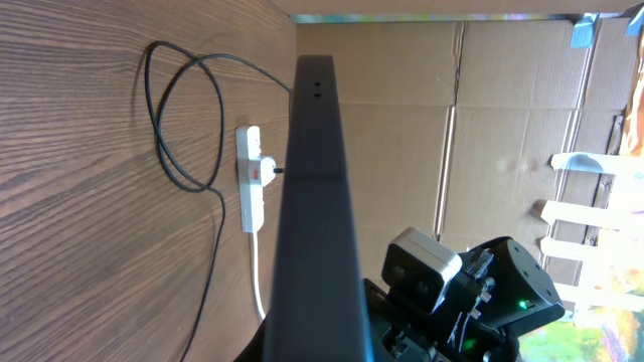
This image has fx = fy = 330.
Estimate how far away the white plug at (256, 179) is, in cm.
65.4
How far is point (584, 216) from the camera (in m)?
0.889
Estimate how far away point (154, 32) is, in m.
0.374
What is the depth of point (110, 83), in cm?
31.9
